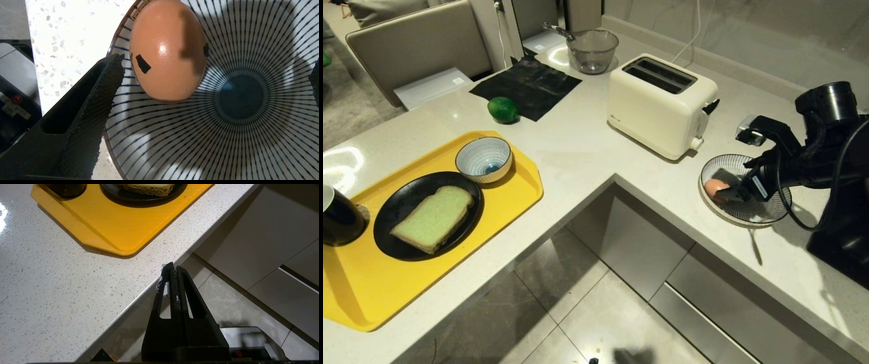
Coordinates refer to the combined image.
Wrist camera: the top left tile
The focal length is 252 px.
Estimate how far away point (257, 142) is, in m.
0.175
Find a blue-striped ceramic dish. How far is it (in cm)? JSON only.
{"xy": [292, 17], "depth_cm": 15.6}
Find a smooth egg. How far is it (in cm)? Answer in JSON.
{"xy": [166, 49], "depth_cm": 12.1}
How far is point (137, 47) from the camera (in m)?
0.125
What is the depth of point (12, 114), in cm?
71.2
